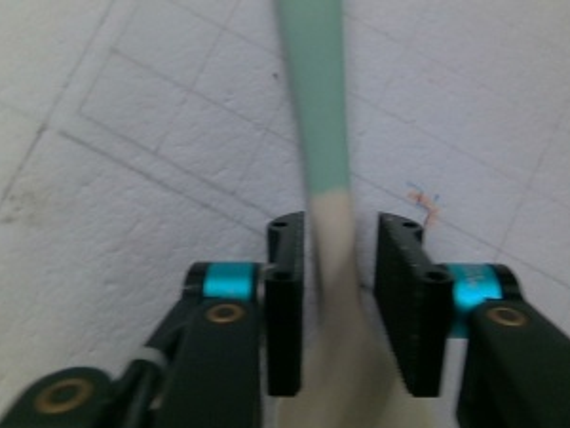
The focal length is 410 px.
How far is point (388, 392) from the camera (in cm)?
9.5
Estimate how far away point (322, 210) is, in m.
0.109
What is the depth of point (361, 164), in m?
0.112
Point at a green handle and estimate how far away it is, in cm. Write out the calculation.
Location: (314, 97)
Opposite edges: (292, 98), (345, 94)
Apparent size = √((345 - 292)² + (98 - 94)²) = 53 px
Real size ≈ 1.4 cm
Depth = focal length × real size / apparent size = 410 × 1.4 / 53 = 10.8 cm
